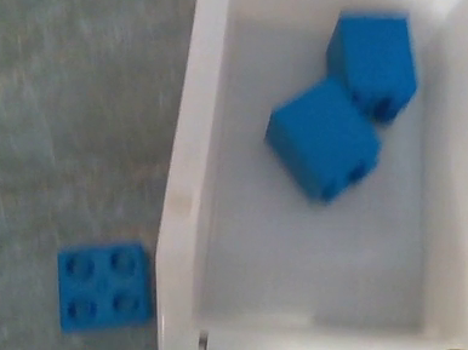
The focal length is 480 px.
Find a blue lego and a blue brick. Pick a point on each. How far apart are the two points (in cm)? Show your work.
Blue lego: at (321, 139), depth ≈ 19.6 cm
Blue brick: at (103, 279), depth ≈ 18.4 cm
Difference across the image ≈ 10.1 cm
Depth difference = 19.6 − 18.4 = 1.2 cm
Distance = √(difference across the image² + depth difference²) = √(10.1² + 1.2²) = 10.2 cm
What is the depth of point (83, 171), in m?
0.211
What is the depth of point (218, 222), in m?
0.215
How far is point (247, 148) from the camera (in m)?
0.225
